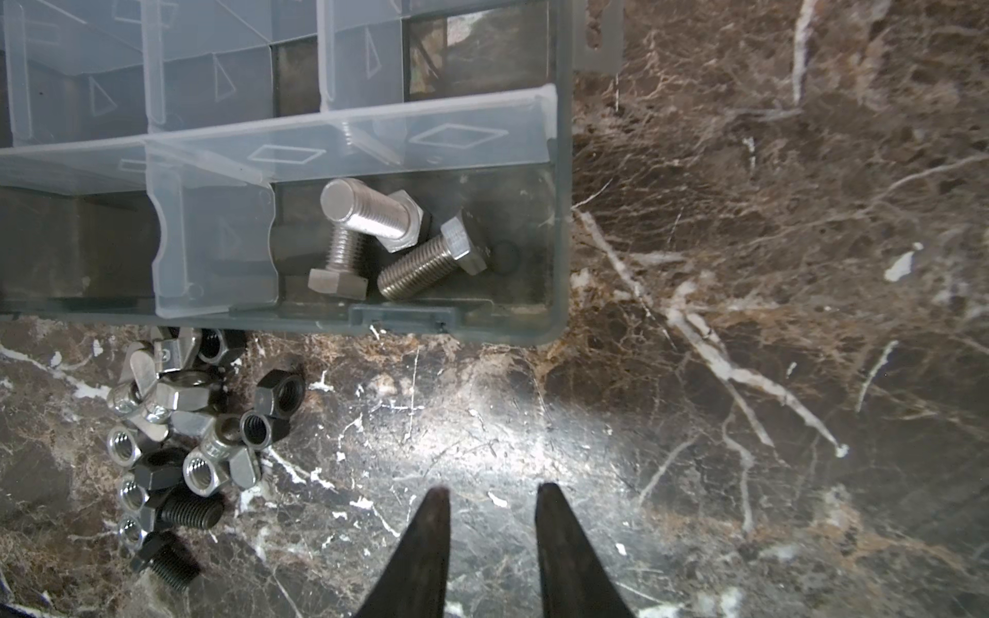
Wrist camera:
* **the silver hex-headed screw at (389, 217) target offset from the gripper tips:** left: 0.039 m; up: 0.055 m; forward: 0.075 m
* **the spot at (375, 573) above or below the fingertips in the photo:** below
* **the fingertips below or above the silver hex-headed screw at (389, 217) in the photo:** below
